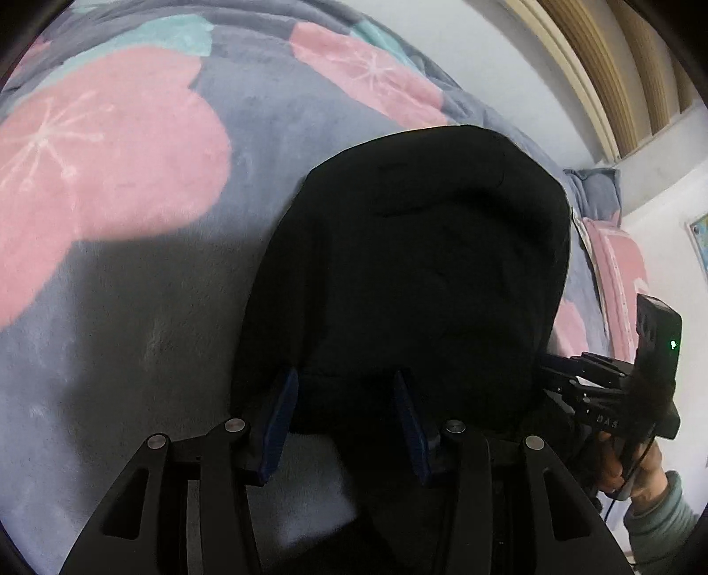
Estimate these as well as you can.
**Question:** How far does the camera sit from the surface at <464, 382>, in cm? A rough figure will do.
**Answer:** 13 cm

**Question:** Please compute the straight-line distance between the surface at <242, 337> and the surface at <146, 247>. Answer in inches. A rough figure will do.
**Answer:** 2 in

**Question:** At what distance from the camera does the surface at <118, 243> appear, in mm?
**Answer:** 69 mm

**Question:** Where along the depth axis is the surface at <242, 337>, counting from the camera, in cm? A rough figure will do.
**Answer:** 10 cm

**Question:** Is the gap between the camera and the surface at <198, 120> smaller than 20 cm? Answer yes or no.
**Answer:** Yes

